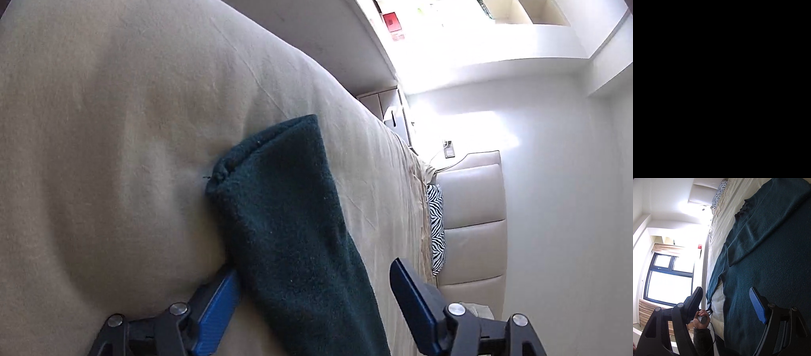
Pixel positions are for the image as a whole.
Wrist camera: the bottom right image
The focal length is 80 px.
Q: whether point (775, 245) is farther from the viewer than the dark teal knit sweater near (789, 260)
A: Yes
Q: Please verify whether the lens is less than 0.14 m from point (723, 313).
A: No
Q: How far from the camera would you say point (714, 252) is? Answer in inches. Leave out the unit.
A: 26.4
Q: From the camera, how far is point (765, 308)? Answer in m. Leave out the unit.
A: 0.068
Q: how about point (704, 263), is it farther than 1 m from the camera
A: Yes
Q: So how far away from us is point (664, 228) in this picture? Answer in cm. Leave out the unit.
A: 175.7
